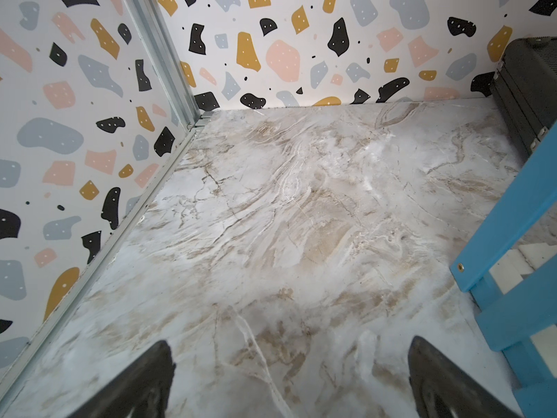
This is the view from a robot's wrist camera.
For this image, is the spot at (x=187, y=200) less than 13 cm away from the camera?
no

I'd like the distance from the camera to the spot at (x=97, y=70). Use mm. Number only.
320

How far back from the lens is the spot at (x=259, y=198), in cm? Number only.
27.0

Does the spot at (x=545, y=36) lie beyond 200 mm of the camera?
yes

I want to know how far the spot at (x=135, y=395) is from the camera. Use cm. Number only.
6.8

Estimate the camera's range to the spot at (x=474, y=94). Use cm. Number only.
37.2

